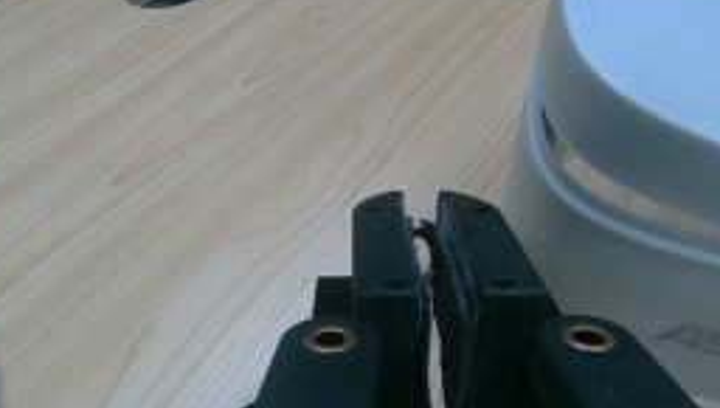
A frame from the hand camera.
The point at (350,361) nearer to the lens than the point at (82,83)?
Yes
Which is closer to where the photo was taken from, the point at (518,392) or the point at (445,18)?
point at (518,392)
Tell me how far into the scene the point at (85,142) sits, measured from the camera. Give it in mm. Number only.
269
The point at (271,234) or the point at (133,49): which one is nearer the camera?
point at (271,234)
